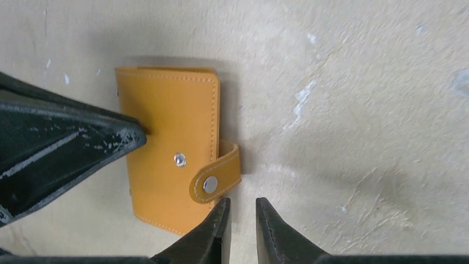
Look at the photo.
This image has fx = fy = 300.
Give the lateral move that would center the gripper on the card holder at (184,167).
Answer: 0.036 m left
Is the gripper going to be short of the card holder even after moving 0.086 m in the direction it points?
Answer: nope
